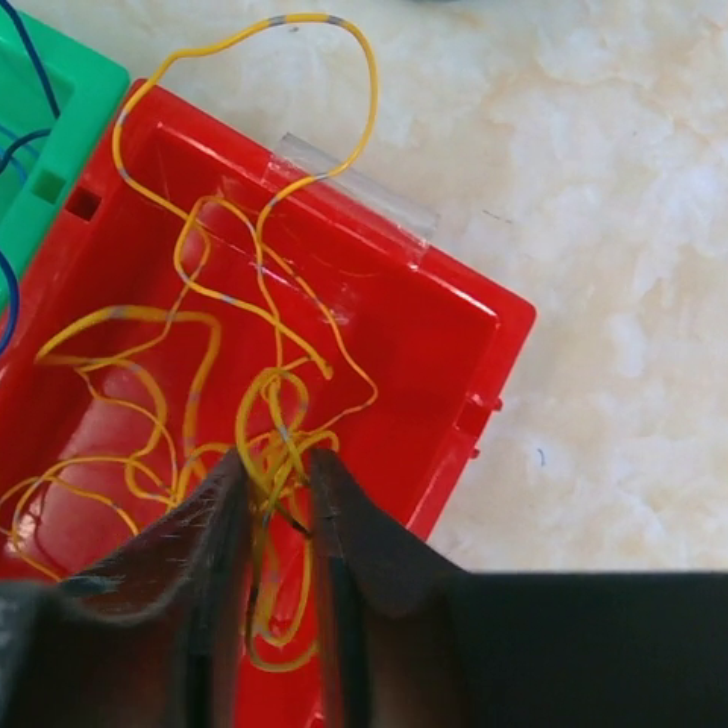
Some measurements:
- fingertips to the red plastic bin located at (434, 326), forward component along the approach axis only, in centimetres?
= 4.6
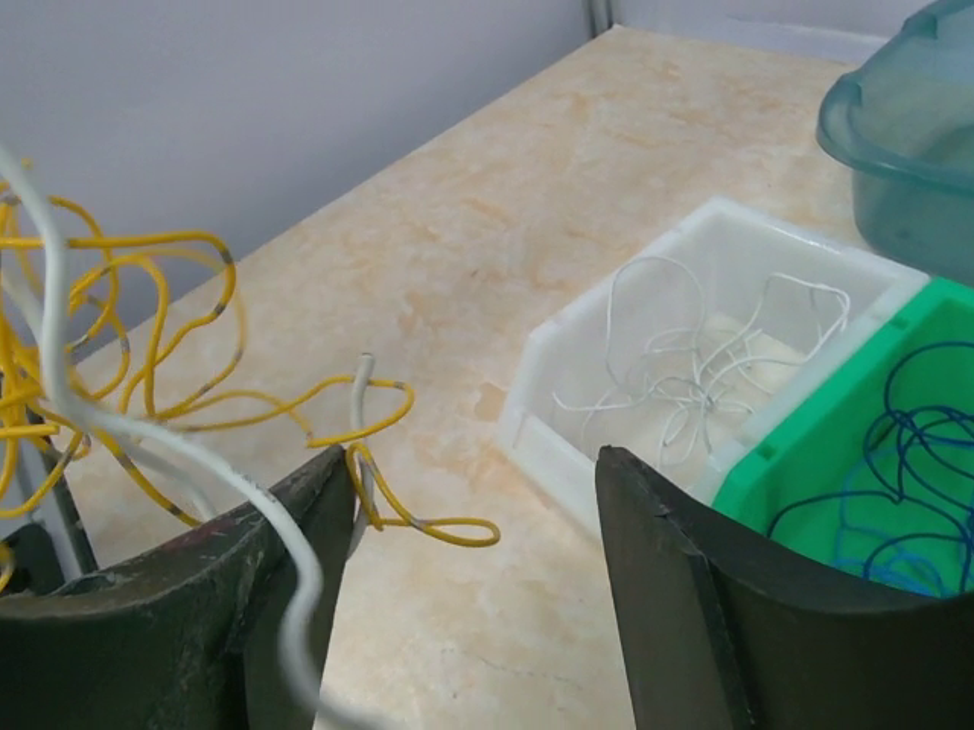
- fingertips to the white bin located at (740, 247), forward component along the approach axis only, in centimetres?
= 20.2
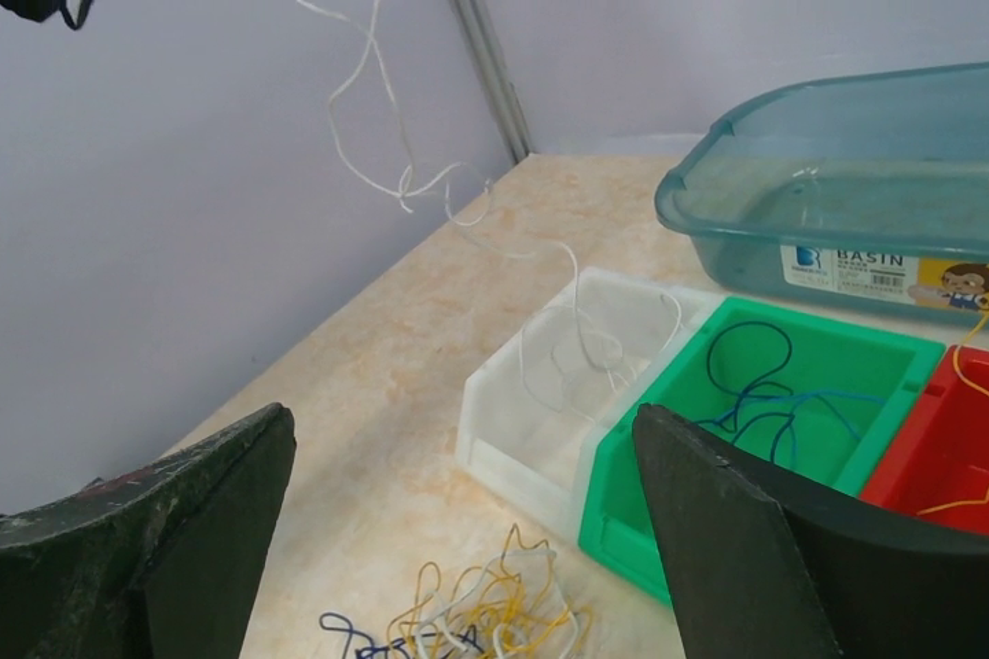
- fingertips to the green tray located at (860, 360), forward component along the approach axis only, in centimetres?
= 11.6
